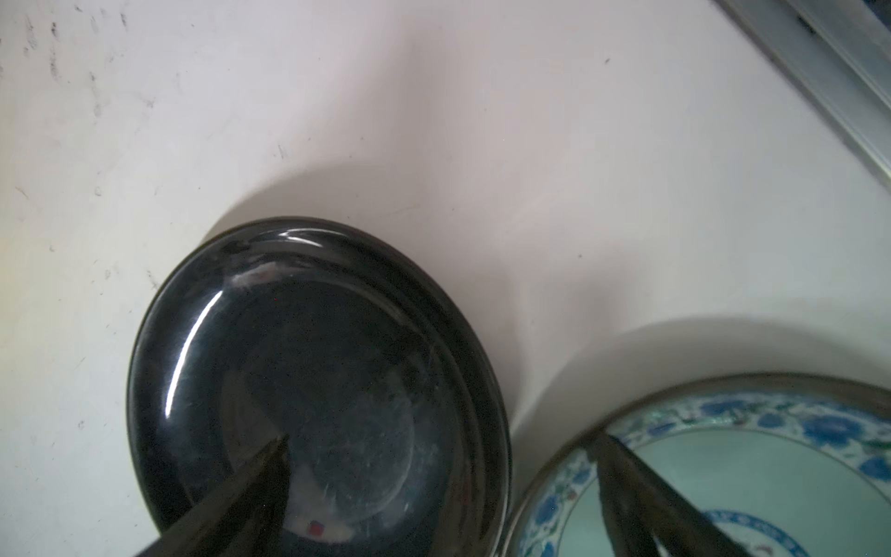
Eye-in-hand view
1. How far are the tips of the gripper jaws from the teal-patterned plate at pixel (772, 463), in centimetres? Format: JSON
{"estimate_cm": 9.8}
